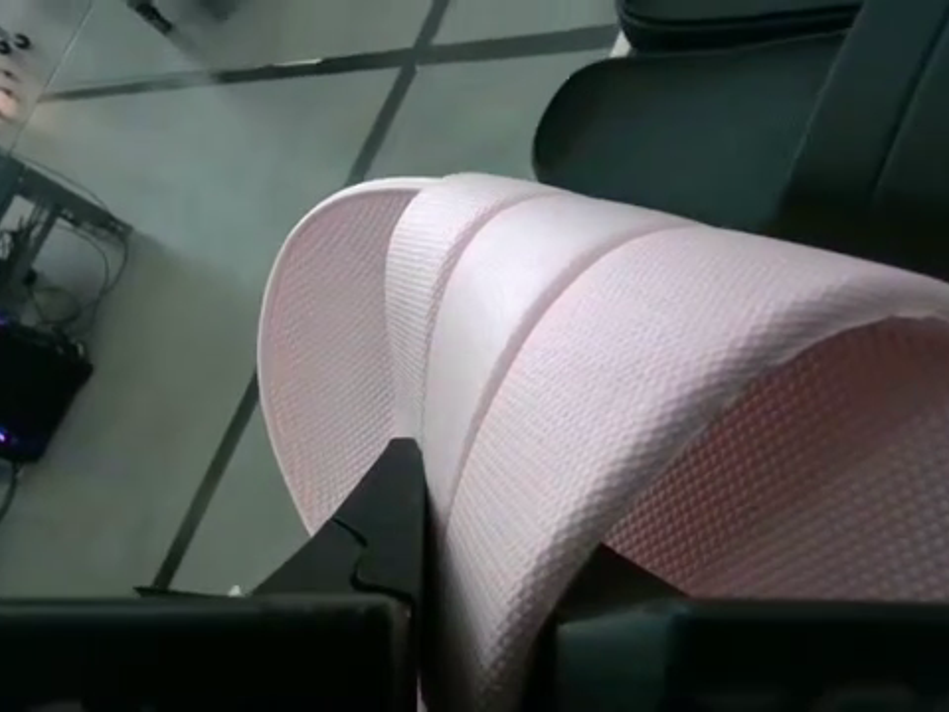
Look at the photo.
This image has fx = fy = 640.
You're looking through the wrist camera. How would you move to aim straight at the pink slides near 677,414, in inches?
right 0.8 inches, then up 1.1 inches
